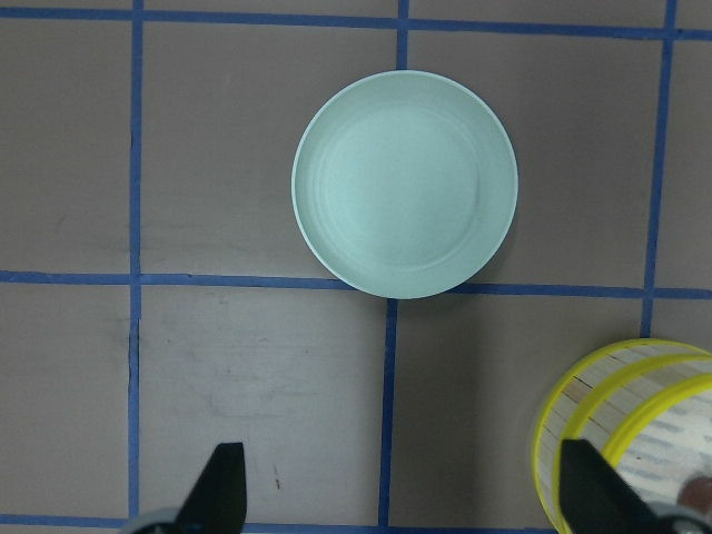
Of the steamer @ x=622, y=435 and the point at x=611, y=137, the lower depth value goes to the steamer @ x=622, y=435.
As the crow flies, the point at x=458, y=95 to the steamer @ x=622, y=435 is 30 centimeters.
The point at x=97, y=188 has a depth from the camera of 48 centimeters.
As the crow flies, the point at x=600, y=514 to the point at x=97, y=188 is 49 centimeters.
